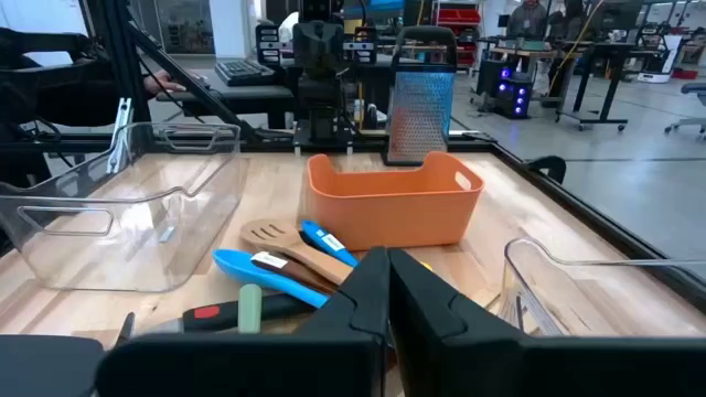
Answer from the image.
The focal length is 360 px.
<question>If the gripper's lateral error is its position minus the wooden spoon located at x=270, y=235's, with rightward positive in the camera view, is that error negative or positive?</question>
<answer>positive</answer>
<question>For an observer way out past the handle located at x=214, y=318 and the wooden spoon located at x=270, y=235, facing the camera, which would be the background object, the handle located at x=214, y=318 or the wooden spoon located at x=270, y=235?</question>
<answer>the handle</answer>
